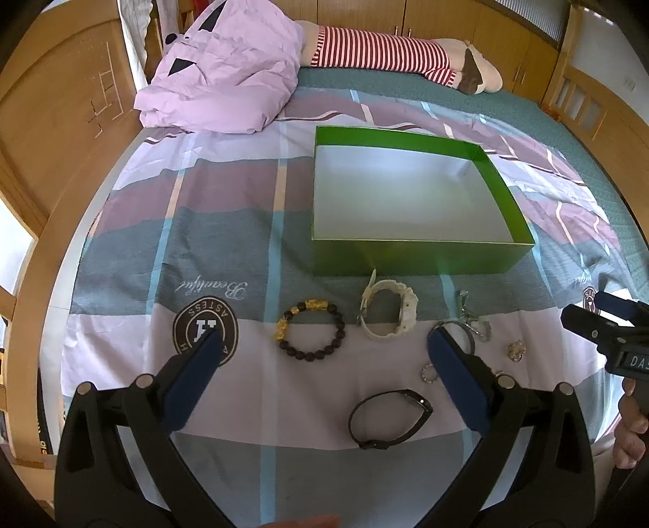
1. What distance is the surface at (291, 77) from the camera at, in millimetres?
About 493 mm from the camera.
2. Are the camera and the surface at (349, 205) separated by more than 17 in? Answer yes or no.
no
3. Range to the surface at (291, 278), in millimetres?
It's roughly 280 mm from the lens.
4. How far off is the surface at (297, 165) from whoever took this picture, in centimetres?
38.6 cm, roughly.
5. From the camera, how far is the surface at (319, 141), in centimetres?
Close to 34.5 cm.
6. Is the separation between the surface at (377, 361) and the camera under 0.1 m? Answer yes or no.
no
